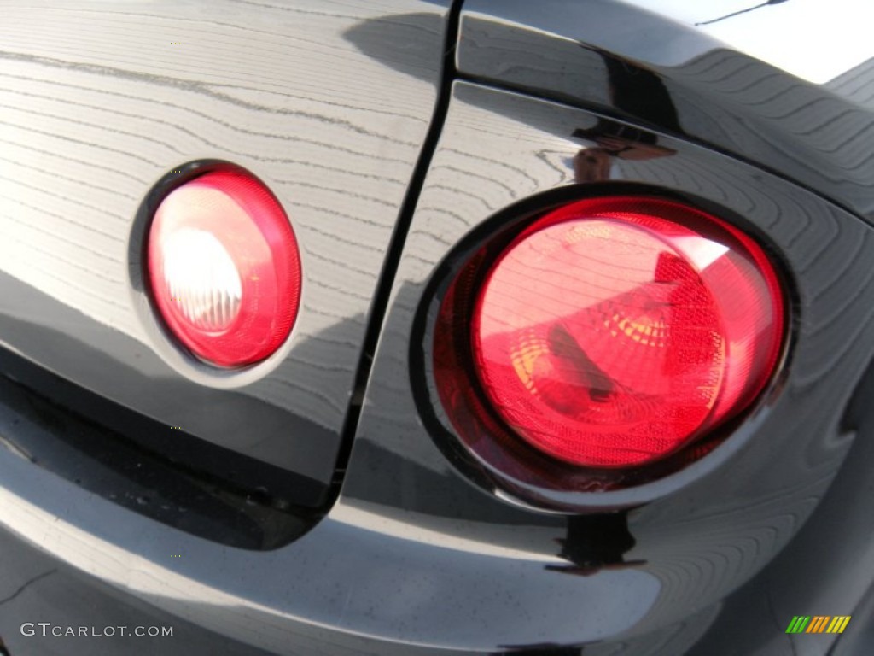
Prompt: narrower than 400 mm, the taillight housing near [606, 340]?
Response: Yes.

Prompt: how far the taillight housing near [606, 340] from the clear lens section near [202, 279]
Measure in mm. Roughly is fine. Tell me briefly.
Response: Best guess: 225 mm.

Prompt: From the camera, how far is the clear lens section near [202, 279]? Measure in mm. Roughly is fine. Tell me briefly.
Response: Looks like 860 mm.

Prompt: The length of the clear lens section near [202, 279] is what? Measure in mm. Roughly is fine. Tell me briefly.
Response: It's about 60 mm long.

Prompt: Compute the depth of the taillight housing near [606, 340] in camera coordinates. Measure in mm. Roughly is fine. Tell me briefly.
Response: Its depth is about 803 mm.

